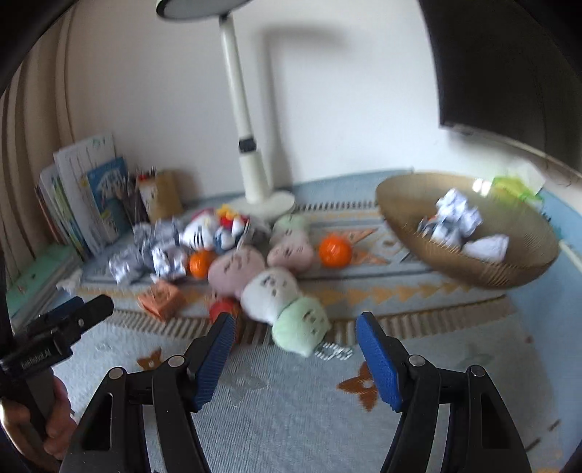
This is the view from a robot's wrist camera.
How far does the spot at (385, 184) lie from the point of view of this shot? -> 0.29 metres
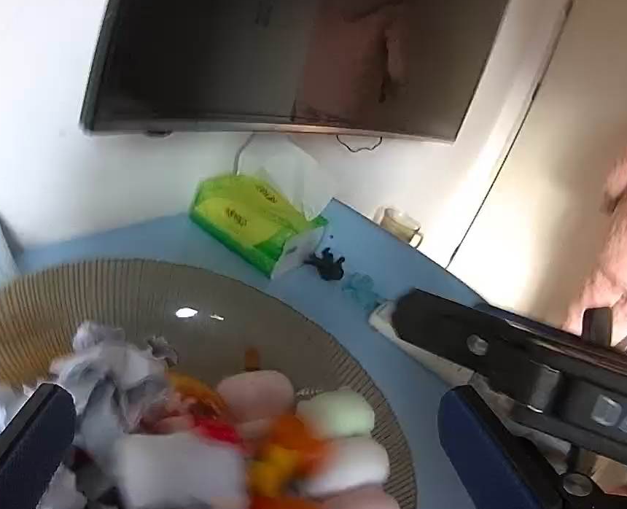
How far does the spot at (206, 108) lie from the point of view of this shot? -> 0.33 metres
